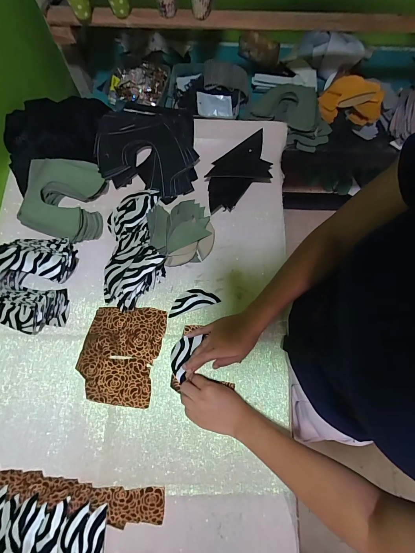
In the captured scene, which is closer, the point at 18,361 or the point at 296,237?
the point at 18,361

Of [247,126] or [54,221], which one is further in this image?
[247,126]

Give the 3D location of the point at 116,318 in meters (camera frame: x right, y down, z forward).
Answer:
(-0.176, 0.081, 0.543)

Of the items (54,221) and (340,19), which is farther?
(340,19)

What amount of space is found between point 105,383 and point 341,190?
119.4 centimetres

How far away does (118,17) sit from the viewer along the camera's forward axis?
621 mm

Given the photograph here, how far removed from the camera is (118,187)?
624 millimetres

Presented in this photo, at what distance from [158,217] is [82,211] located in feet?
0.508

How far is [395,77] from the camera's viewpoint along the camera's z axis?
0.937m

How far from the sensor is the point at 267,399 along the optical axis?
511mm

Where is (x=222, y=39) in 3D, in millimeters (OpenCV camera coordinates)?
(51, -793, 944)

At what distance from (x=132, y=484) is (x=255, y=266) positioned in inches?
17.67

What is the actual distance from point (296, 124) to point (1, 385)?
37.67 inches

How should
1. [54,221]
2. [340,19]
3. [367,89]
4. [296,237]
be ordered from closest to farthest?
1. [54,221]
2. [340,19]
3. [367,89]
4. [296,237]

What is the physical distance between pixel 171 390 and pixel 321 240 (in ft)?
1.180

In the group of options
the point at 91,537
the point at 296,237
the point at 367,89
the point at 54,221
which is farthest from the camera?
the point at 296,237

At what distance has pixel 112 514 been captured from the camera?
45.3cm

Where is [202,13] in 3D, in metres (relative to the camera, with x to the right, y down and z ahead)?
(-0.010, -0.566, 0.608)

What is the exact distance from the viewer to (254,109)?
33.40 inches

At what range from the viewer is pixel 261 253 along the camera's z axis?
601 mm

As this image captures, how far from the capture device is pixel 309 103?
829 millimetres

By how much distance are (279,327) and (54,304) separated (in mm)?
432

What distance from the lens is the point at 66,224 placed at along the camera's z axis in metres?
0.562
